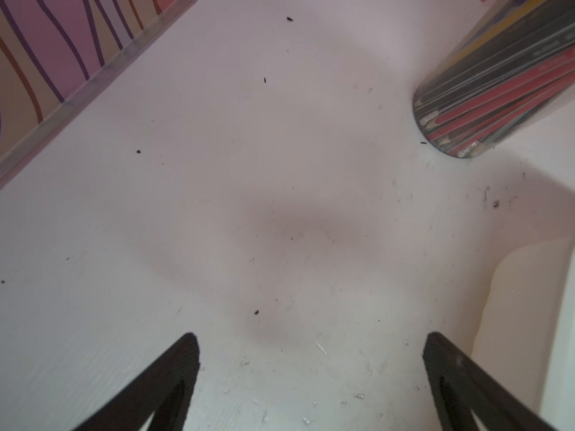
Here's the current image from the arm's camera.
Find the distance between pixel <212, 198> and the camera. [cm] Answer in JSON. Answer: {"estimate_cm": 18.2}
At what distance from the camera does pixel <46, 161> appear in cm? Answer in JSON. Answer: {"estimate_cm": 18.3}
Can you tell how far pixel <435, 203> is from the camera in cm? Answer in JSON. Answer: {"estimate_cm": 19.0}
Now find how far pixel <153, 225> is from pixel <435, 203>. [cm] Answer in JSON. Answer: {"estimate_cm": 21.6}
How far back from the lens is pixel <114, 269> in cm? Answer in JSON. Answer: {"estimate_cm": 16.8}
